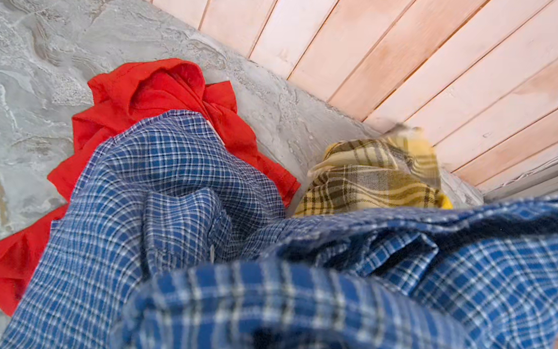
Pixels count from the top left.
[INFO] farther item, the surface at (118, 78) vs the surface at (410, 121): The surface at (410, 121).
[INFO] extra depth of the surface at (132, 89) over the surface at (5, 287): 6.0 centimeters.
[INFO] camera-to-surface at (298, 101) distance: 46.8 centimeters.
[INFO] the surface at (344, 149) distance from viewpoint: 37.9 centimeters.
